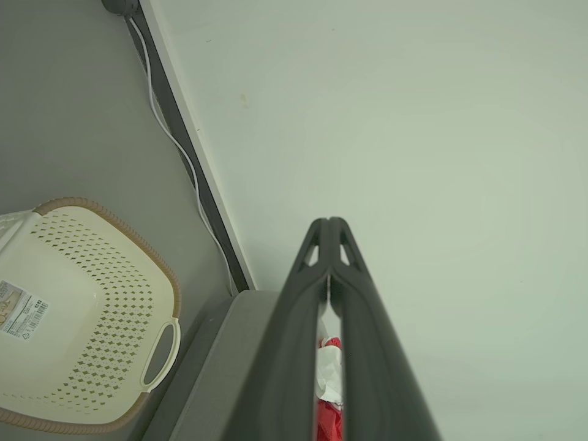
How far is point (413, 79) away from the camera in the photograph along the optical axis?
1.623ft

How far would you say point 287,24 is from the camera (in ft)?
1.60

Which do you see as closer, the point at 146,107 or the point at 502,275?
the point at 146,107

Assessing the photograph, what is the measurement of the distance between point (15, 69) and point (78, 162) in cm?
14.3

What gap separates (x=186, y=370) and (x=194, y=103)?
54.6 cm

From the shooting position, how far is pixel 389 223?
2.285 feet

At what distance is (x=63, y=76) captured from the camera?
0.45m

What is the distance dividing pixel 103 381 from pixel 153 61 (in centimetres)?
54.7

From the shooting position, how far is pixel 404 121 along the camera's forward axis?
54.2 cm

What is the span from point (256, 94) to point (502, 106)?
0.45 metres

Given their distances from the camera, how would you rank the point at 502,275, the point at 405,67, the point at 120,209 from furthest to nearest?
1. the point at 502,275
2. the point at 120,209
3. the point at 405,67

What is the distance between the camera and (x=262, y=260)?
2.879 feet

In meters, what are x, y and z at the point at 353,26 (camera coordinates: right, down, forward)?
(0.096, -0.317, 0.467)

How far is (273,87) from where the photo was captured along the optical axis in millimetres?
563

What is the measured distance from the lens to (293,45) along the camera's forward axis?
0.51 meters

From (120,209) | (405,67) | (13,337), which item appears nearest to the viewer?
(13,337)

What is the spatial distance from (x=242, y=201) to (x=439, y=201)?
18.28 inches

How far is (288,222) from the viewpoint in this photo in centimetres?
76.7

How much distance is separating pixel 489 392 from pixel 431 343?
1.287ft

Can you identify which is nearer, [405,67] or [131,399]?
[131,399]

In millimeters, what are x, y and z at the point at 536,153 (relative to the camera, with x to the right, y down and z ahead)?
(456, -126, 513)

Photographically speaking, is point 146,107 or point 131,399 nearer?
point 131,399

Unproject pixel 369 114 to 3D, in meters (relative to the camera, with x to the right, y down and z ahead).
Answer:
(0.144, -0.200, 0.551)
